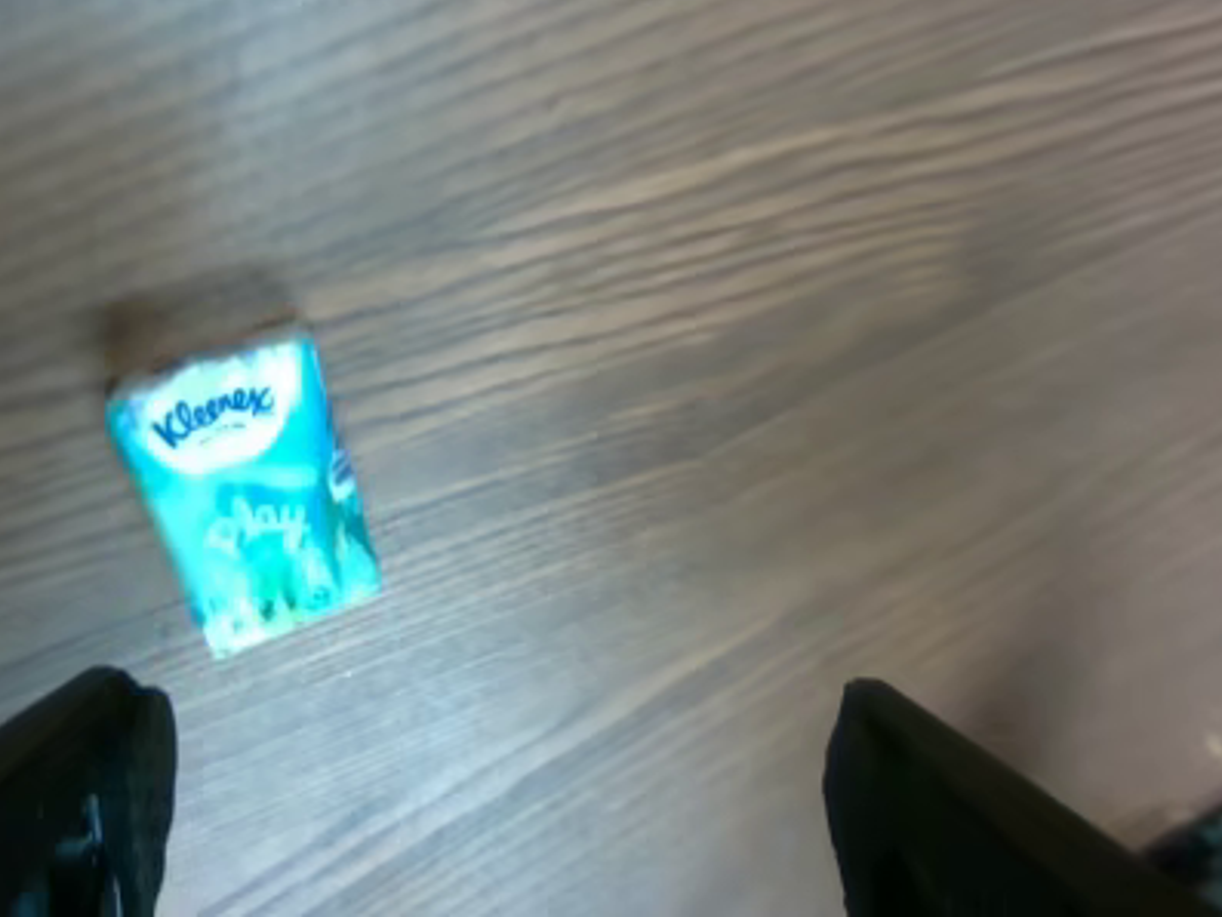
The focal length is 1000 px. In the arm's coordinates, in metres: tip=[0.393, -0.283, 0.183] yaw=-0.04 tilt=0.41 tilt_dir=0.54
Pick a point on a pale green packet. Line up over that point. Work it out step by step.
Pale green packet: pixel (223, 426)
Spot straight below the gripper: (272, 354)
Offset right in the picture ≈ -0.013 m
Offset up in the picture ≈ -0.017 m
Picture right, in the arm's axes = (cos(yaw), sin(yaw)) = (cos(-0.04), sin(-0.04)) = (0.999, -0.040)
Picture up, in the arm's axes = (-sin(yaw), cos(yaw)) = (0.040, 0.999)
Move = offset right * picture right + offset up * picture up = -0.013 * (0.999, -0.040) + (-0.017) * (0.040, 0.999) = (-0.014, -0.016) m
Target = tip + move = (0.393, -0.283) + (-0.014, -0.016) = (0.379, -0.299) m
Distance to move = sqrt((-0.014)^2 + (-0.016)^2) = 0.021 m
Lined up before the move (within 0.02 m)? 0.021 >= 0.02, so no
